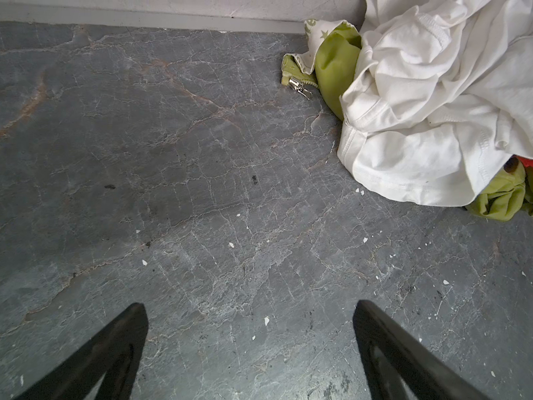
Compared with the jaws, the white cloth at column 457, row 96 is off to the right.
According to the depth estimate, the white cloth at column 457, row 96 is 24 centimeters from the camera.
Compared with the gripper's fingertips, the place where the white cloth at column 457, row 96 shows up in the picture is higher.
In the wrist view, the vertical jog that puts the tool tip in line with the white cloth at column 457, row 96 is 7 centimeters up.
